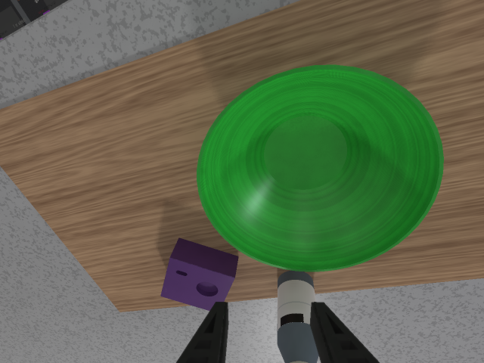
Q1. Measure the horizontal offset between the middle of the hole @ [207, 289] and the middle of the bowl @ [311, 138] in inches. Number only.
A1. 7.9

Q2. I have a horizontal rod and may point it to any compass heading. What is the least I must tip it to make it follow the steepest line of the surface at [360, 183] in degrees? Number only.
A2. 45

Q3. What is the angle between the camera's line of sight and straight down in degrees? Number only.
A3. 32

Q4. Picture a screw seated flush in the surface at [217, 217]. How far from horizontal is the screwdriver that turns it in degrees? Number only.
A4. 18

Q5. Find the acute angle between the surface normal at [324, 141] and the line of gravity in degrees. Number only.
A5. 0

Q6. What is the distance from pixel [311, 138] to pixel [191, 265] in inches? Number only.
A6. 7.7

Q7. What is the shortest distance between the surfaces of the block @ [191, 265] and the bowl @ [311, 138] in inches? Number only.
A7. 3.1

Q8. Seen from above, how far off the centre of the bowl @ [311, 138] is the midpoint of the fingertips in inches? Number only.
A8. 1.2

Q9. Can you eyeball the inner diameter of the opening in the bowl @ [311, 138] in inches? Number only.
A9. 6.8

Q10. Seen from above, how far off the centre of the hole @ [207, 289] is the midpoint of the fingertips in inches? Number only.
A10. 7.0

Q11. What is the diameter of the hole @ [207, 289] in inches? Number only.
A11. 1.1

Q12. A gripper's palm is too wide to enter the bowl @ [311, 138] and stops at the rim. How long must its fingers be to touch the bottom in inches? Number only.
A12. 2.5

